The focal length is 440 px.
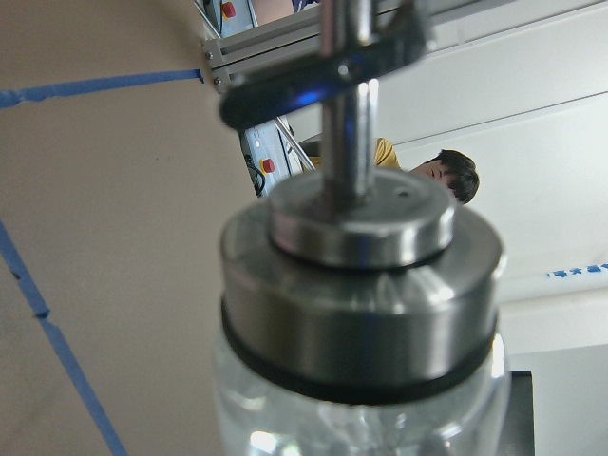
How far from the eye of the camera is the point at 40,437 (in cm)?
24.8

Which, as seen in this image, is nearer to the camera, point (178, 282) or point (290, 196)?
point (290, 196)

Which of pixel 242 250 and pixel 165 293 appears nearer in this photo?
pixel 242 250

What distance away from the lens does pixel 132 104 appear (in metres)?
0.399

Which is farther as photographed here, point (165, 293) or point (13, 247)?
point (165, 293)

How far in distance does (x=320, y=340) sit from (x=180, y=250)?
254 mm

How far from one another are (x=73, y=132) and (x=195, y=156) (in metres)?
0.178

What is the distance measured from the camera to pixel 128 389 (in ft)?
1.058

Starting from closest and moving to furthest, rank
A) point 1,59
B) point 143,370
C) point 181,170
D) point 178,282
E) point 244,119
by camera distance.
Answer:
1. point 244,119
2. point 1,59
3. point 143,370
4. point 178,282
5. point 181,170

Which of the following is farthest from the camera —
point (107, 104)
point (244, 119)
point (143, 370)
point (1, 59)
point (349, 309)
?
point (107, 104)

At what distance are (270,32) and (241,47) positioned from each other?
4.0 cm

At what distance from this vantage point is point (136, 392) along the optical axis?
12.96 inches

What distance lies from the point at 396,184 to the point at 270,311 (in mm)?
113

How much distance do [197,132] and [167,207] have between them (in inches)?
5.03

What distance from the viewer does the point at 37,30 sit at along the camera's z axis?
12.13 inches

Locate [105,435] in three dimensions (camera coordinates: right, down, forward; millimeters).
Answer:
(-133, 140, 293)

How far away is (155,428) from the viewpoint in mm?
341

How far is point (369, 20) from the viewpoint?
178 millimetres

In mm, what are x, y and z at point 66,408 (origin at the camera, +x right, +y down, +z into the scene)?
(-146, 111, 269)

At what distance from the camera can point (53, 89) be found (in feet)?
1.024

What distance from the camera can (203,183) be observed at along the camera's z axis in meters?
0.500

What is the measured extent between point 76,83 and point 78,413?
0.238 meters

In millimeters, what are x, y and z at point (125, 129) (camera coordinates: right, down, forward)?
(-156, -84, 382)
